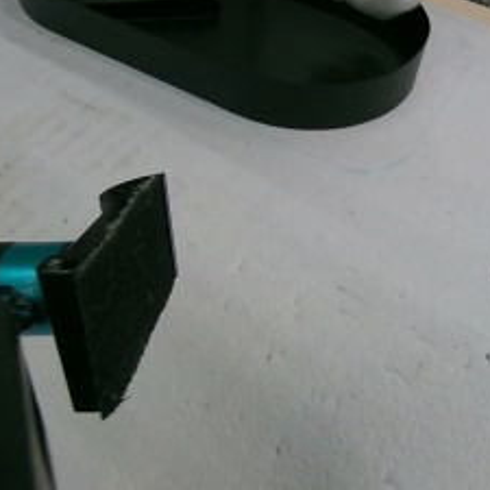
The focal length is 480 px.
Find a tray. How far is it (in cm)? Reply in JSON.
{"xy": [301, 64], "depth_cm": 30.2}
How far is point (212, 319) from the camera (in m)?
0.19
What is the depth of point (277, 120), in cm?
25.9
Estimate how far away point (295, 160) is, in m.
0.25
